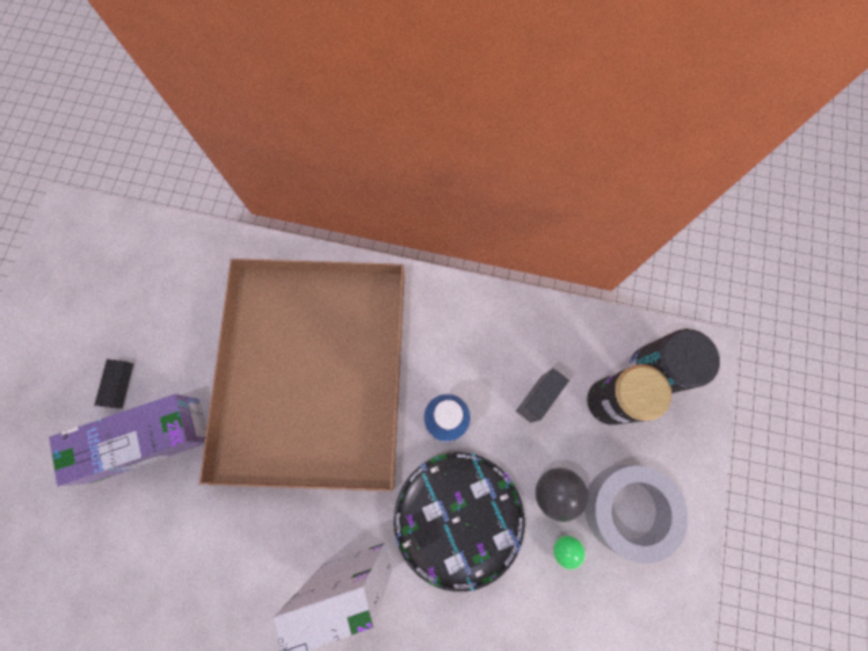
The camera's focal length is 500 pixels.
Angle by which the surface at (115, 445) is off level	0 degrees
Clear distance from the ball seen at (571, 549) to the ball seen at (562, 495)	2.1 centimeters
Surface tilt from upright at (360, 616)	90 degrees
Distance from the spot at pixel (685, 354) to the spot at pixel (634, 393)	8.8 centimeters
